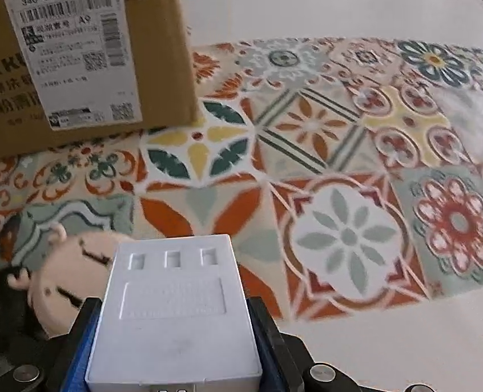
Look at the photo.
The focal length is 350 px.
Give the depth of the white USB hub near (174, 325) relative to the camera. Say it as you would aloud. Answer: ten centimetres
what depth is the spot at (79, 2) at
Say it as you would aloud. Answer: seventeen centimetres
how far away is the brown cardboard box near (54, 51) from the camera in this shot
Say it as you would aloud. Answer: nineteen centimetres
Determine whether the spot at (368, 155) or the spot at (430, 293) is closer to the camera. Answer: the spot at (430, 293)
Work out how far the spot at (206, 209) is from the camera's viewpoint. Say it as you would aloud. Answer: twenty-three centimetres
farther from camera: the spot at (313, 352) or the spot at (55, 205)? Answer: the spot at (55, 205)
